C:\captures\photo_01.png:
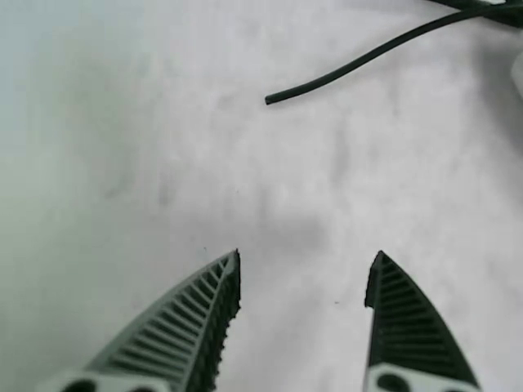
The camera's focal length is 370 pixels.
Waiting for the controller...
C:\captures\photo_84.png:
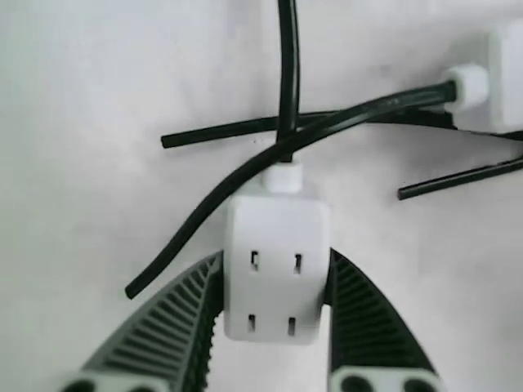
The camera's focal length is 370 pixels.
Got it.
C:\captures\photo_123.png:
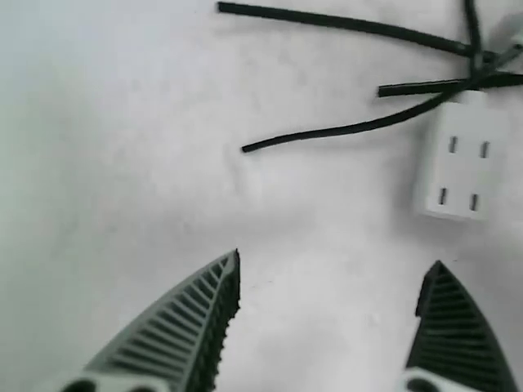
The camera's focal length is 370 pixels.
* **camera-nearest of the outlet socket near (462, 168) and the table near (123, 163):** the outlet socket
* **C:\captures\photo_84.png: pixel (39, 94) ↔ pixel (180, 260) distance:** 8 centimetres
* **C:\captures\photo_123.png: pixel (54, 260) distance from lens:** 20 centimetres
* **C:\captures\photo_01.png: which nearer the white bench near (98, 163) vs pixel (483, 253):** pixel (483, 253)
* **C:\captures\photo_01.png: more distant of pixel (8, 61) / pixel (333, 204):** pixel (8, 61)
